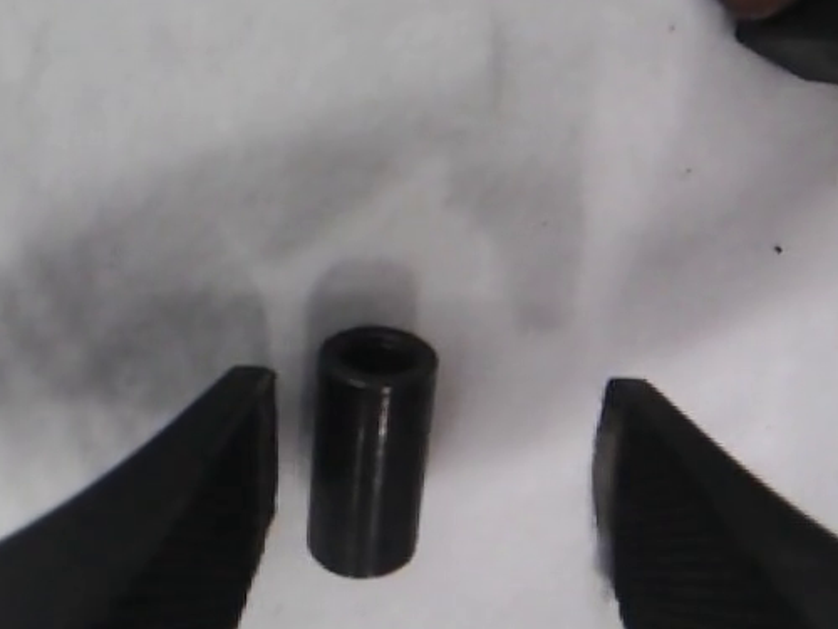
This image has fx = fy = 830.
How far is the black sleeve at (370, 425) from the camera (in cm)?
11.5
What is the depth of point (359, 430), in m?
0.110
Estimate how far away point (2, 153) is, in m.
0.099
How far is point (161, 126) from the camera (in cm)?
10.3
